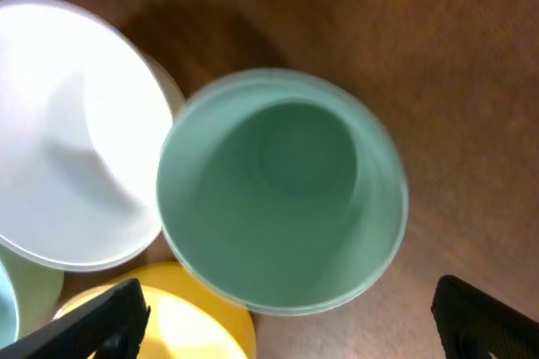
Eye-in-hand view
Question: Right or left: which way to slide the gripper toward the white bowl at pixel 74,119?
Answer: Left.

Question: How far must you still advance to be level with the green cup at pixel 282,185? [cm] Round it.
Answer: About 9 centimetres.

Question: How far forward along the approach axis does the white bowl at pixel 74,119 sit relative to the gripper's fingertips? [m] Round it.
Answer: About 0.12 metres.

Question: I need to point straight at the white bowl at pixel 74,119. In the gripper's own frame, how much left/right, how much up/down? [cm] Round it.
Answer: Left: 13 centimetres, then up: 2 centimetres.

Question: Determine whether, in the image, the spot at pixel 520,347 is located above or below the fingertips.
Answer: Below.

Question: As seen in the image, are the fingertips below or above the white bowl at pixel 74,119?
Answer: Below.

